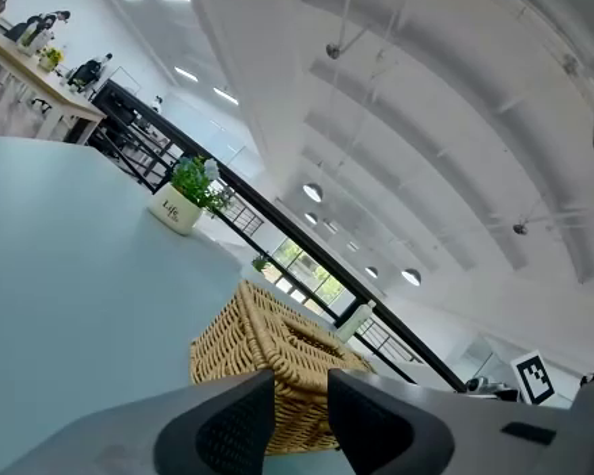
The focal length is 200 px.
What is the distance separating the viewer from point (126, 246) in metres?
0.244

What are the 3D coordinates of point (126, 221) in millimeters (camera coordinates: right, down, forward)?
(-294, -38, 299)

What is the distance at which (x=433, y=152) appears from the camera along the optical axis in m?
3.080

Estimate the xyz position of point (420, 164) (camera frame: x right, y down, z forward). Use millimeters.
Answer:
(2229, -1402, 3390)

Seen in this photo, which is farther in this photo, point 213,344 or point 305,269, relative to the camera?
point 305,269

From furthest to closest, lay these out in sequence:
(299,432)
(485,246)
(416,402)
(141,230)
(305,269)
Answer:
(305,269) → (485,246) → (141,230) → (299,432) → (416,402)

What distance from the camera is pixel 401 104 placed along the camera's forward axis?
2.839 m

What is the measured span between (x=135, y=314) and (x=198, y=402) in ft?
0.524

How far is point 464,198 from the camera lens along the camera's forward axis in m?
3.075

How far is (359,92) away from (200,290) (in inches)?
161.42

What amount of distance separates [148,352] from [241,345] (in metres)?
0.097

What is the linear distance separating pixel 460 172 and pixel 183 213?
402.4cm

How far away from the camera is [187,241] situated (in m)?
0.447

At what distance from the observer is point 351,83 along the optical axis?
313.2cm

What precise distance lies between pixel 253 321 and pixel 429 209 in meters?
4.931

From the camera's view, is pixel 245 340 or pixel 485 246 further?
pixel 485 246

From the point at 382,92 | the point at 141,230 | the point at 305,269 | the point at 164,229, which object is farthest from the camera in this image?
the point at 305,269

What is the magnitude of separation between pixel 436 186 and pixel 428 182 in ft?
0.573

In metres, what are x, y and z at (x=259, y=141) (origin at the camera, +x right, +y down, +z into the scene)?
(-0.823, -2.121, 4.350)

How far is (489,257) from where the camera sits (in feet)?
11.094

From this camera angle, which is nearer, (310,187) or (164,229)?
(164,229)

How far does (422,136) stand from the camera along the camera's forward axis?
3002mm

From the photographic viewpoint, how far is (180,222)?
0.440m
